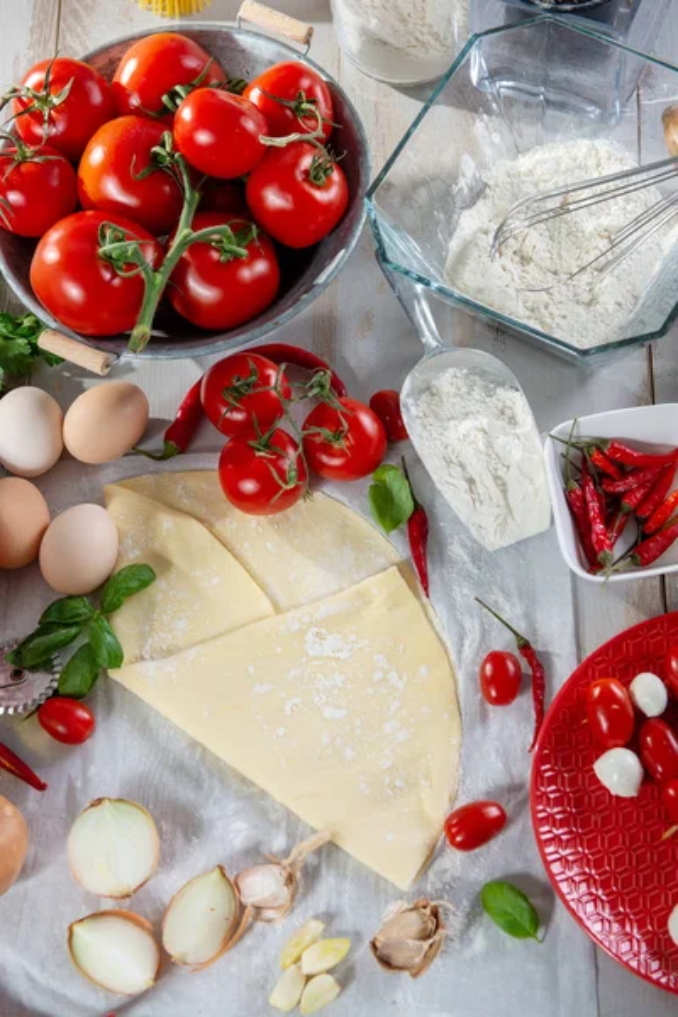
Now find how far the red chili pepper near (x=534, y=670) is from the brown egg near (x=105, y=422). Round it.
Close to 31 centimetres.

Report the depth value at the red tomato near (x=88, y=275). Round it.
Roughly 103 centimetres.

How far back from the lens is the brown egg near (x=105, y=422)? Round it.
That's 113 centimetres.

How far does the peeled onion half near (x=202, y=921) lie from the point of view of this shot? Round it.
Looks like 107 centimetres.

